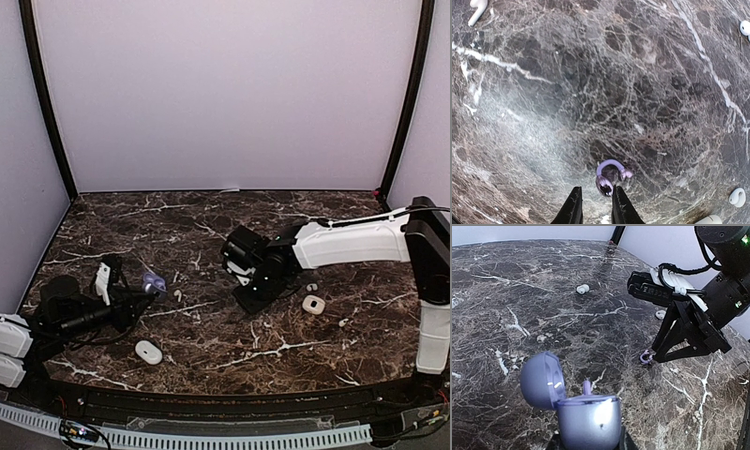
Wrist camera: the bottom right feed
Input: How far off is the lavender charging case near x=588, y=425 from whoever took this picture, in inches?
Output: Approximately 3.0in.
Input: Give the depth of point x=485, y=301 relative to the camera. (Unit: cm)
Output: Approximately 29.0cm.
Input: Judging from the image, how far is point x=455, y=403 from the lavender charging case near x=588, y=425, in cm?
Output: Approximately 17.0cm.
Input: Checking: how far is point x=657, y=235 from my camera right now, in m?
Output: Approximately 0.774m.
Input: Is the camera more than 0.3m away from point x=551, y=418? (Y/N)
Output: N.
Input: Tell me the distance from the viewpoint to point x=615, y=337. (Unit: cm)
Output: Approximately 34.1cm.
